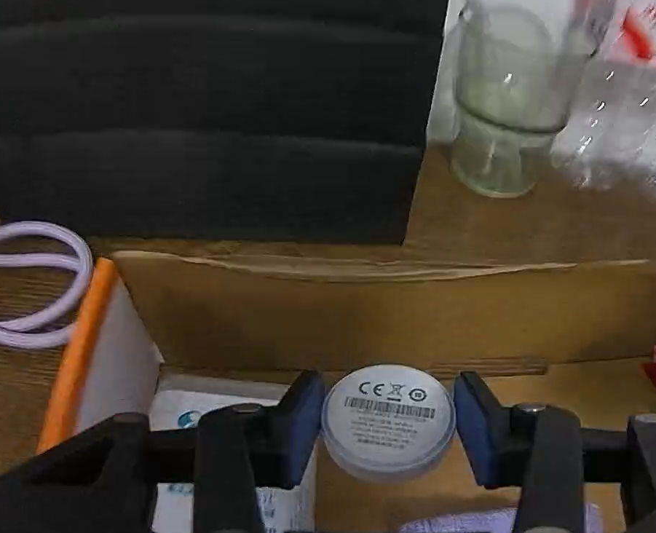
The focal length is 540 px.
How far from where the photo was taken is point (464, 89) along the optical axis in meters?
0.318

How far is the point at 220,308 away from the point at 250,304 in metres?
0.013

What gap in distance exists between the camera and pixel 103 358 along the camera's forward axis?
17.7cm

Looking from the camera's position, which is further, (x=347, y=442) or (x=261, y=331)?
(x=261, y=331)

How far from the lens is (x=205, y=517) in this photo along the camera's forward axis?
67 millimetres

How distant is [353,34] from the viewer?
0.225 meters

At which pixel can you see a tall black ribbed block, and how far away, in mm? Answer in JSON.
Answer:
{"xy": [204, 4], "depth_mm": 218}

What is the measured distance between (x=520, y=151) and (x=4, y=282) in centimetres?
32.4

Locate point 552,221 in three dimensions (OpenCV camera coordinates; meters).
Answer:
(0.145, -0.029, 0.331)

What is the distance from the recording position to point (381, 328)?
0.749 feet

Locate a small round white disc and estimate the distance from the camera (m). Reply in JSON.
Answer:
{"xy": [388, 426], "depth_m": 0.131}

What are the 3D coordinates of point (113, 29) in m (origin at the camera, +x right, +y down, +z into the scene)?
(-0.104, -0.109, 0.225)

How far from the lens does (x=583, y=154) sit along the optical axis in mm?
352

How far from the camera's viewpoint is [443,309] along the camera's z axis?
22.1 cm

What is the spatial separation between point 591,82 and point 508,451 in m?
0.291

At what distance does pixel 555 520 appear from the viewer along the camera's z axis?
62mm

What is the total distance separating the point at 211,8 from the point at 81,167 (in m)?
0.118

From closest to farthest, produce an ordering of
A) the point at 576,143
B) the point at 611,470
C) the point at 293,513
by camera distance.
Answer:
the point at 611,470, the point at 293,513, the point at 576,143
